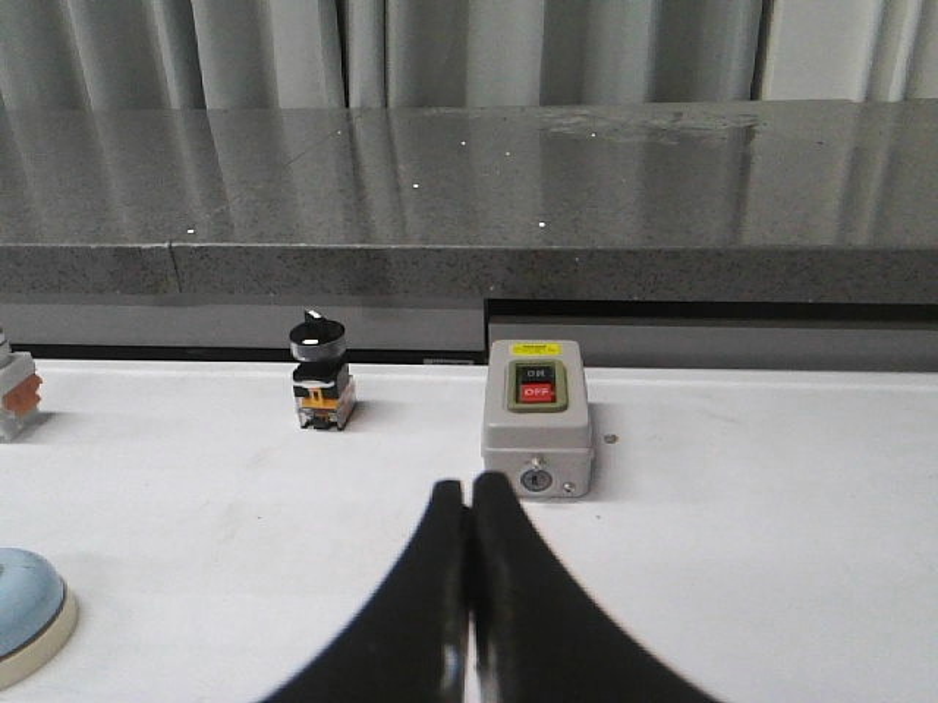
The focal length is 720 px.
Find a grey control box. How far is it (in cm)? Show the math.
Location: (535, 423)
Endpoints: (484, 418), (588, 418)
Span in pixels = 588 - 484 = 104 px
True span ≈ 5.5 cm
Depth = focal length * true span / span in pixels = 720 * 5.5 / 104 = 38.1 cm
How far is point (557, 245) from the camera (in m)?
0.49
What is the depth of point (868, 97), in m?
0.98
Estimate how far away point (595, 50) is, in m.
1.06
